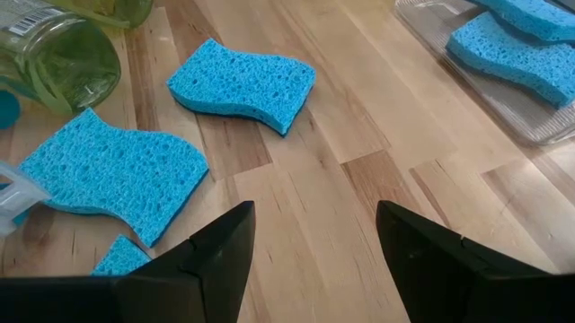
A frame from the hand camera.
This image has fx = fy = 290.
1. Is the spot at pixel (353, 288) nearer the camera than the blue sponges at pixel (244, 82) is?
yes
2. camera to the spot at pixel (525, 82) distance pls
(in cm)
Roughly 24.0 cm.
3. The spot at pixel (160, 54) or the spot at pixel (84, 161), farther from camera?
The spot at pixel (160, 54), I'd say.
4. What is the true 3D distance from the spot at pixel (160, 54) to the blue sponges at pixel (244, 82), in cm?
Around 10.4 cm.
5. i need the depth for the spot at pixel (448, 298)
(in cm)
The spot at pixel (448, 298) sits about 6.6 cm away.
